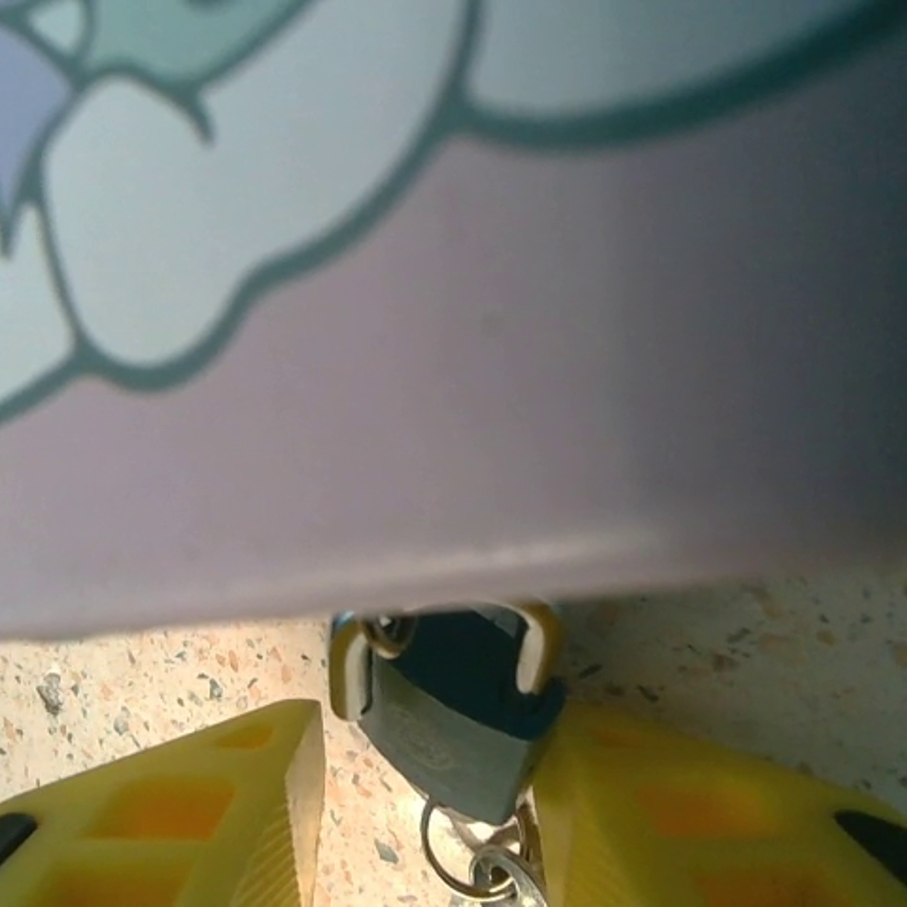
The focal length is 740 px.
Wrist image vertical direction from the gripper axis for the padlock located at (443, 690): up
